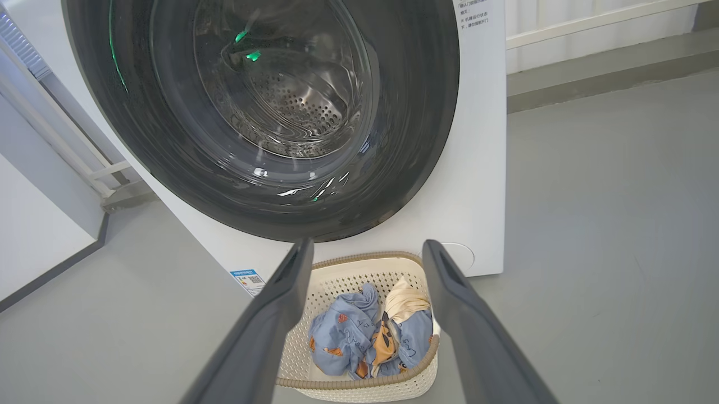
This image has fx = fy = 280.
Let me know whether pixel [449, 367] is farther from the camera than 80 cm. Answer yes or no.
no
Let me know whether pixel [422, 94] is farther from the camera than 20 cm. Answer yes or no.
yes
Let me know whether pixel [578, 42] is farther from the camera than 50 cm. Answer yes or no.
yes
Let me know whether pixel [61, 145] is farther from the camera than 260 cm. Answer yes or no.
no
